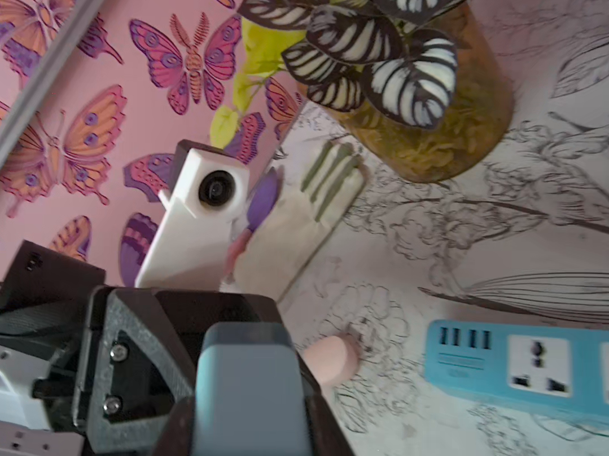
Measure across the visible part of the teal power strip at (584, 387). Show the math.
Actual size ≈ 5.1 cm
Opposite edges: (578, 419), (597, 331)
Apparent size = sqrt((597 - 578)^2 + (419 - 331)^2) = 90 px
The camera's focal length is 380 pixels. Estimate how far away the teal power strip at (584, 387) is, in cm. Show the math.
Distance from the camera = focal length * actual size / apparent size = 380 * 5.1 / 90 = 21.5 cm
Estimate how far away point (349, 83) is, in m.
0.284
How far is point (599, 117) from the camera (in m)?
0.321
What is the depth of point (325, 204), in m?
0.519
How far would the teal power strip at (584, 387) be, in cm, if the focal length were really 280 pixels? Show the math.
Distance from the camera = focal length * actual size / apparent size = 280 * 5.1 / 90 = 15.9 cm
